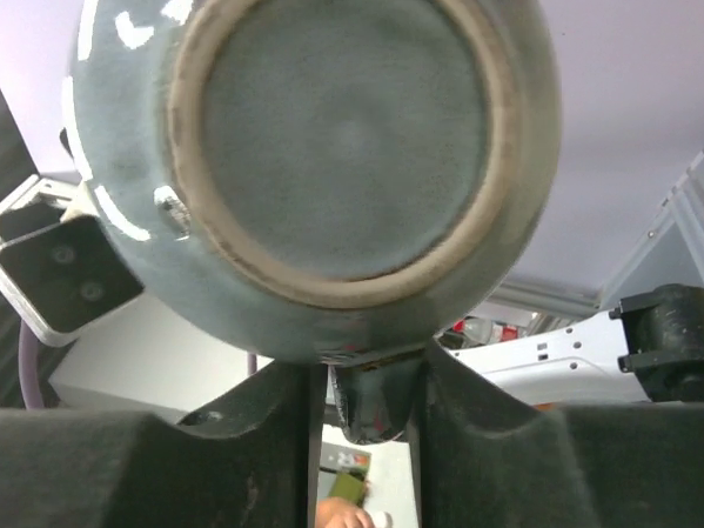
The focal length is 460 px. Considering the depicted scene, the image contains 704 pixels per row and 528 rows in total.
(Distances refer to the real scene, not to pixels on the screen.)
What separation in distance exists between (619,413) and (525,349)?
1.315 ft

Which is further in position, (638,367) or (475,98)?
(638,367)

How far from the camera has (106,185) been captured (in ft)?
0.247

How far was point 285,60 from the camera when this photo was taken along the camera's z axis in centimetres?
7.1

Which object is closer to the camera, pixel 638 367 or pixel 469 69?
pixel 469 69

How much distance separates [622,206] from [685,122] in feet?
0.422

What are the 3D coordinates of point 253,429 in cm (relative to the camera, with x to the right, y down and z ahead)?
(-1.3, 2.2, 6.2)

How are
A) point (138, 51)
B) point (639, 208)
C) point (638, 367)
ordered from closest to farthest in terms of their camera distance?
point (138, 51) → point (638, 367) → point (639, 208)

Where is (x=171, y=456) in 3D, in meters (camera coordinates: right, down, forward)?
(-0.016, 0.017, 0.042)

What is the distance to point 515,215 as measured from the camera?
0.084m

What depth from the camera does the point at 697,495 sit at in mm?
29

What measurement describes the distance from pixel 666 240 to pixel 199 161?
666 millimetres

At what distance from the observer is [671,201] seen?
58.1cm

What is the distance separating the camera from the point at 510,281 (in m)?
0.753

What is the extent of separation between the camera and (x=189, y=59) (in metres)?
0.067

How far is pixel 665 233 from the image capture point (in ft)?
1.917

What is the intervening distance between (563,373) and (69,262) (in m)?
0.358

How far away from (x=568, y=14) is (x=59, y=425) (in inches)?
22.08

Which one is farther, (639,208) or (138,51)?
(639,208)

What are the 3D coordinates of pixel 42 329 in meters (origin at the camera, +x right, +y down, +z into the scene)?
(-0.121, 0.026, 0.183)

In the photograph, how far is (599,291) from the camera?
72.5cm

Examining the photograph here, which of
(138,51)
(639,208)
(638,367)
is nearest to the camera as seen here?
(138,51)

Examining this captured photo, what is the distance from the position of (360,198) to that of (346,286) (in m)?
0.016
